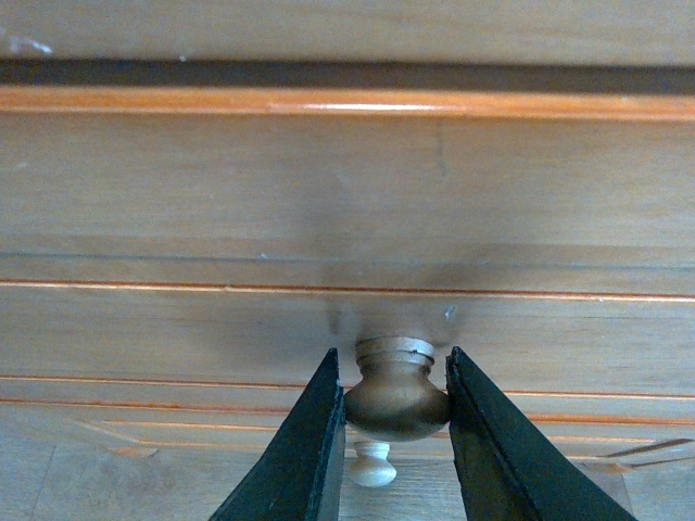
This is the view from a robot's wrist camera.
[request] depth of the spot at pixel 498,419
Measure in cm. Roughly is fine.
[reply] It's 7 centimetres away.
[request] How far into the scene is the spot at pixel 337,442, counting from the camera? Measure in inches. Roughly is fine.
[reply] Roughly 3 inches from the viewpoint.
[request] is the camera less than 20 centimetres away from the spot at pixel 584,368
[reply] yes
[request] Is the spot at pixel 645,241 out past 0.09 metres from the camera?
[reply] no
